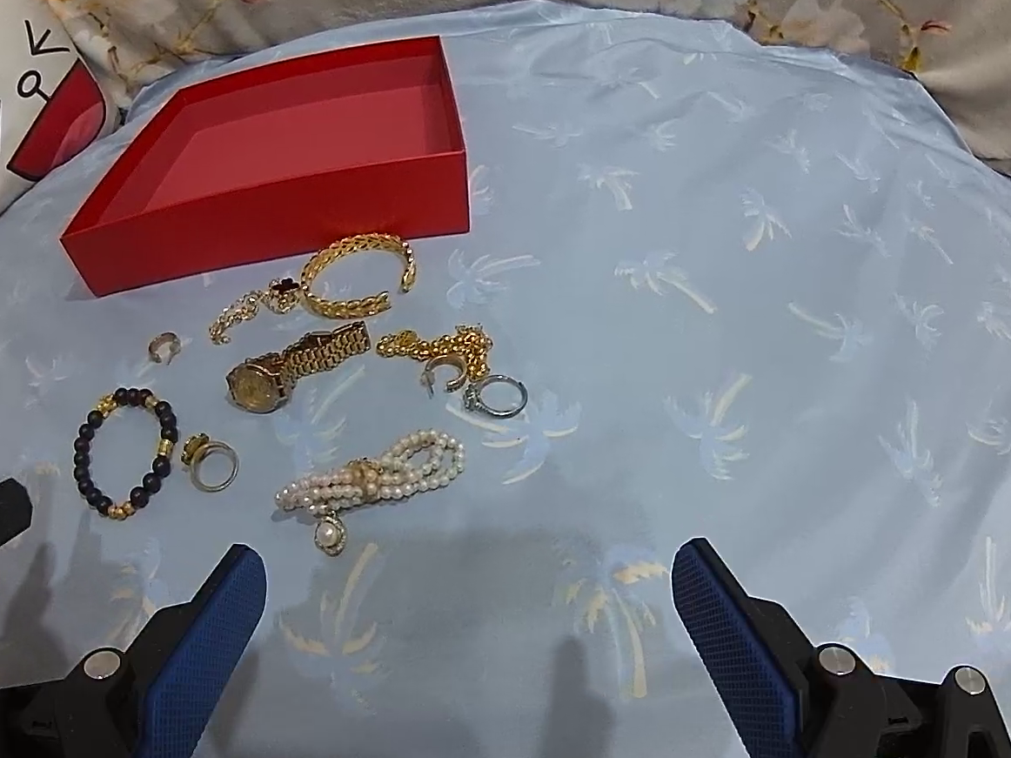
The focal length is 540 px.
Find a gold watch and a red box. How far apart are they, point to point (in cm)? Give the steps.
Gold watch: at (261, 383), depth ≈ 20.8 cm
Red box: at (291, 155), depth ≈ 35.3 cm
Offset in the image plane ≈ 18.2 cm
Depth offset = 35.3 - 20.8 = 14.5 cm
Distance = √(offset in the image plane² + depth offset²) = √(18.2² + 14.5²) = 23.3 cm
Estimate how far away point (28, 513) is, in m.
0.14
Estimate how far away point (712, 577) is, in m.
0.09
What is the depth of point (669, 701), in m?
0.14
